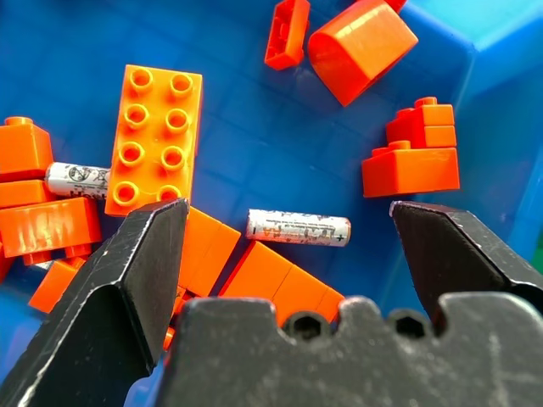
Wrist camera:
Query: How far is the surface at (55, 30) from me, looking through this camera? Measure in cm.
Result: About 14.4 centimetres from the camera.
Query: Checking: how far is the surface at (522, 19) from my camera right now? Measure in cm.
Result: Roughly 15.8 centimetres from the viewpoint.
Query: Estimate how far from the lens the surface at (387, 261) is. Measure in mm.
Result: Close to 163 millimetres.
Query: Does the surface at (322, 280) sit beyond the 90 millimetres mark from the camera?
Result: yes
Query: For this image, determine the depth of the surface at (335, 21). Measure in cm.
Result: I'd estimate 14.2 centimetres.
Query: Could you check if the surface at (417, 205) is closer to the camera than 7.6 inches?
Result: yes
